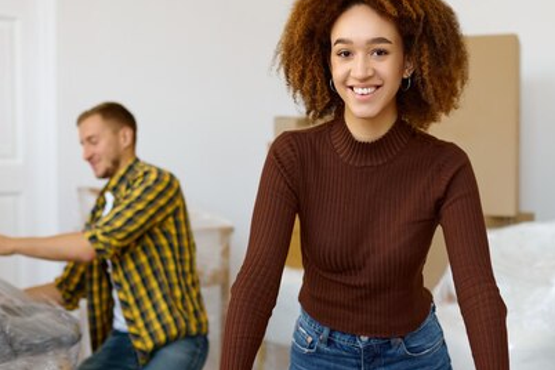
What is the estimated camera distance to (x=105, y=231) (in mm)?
2281

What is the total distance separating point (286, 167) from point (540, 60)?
2.57 m

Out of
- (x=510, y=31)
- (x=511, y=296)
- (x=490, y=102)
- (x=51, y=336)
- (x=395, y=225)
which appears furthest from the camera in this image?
(x=510, y=31)

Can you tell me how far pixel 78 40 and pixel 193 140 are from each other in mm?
703

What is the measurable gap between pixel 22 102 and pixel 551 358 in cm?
218

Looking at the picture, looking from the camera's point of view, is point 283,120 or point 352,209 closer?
point 352,209

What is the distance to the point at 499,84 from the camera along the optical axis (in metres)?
3.06

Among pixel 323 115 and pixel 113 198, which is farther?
pixel 113 198

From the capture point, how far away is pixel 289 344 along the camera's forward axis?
3081 millimetres

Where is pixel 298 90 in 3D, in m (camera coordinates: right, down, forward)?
(0.03, -0.14, 1.26)

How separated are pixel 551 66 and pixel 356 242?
2526 mm

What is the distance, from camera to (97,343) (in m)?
2.64

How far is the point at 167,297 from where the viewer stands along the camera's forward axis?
242 cm

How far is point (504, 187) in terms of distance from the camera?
303 centimetres

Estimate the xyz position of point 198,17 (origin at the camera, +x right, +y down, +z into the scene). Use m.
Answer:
(-0.35, -0.74, 3.90)

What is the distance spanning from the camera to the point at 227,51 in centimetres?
402

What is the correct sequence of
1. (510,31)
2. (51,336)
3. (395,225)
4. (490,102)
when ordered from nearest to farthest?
(395,225) → (51,336) → (490,102) → (510,31)

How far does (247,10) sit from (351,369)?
3016mm

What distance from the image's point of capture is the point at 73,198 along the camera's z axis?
3.45 m

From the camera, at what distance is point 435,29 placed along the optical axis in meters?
1.17

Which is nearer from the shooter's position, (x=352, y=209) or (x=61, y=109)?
(x=352, y=209)

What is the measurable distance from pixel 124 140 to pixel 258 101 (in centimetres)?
174

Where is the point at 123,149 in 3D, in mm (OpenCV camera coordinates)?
(-436, -99, 2480)
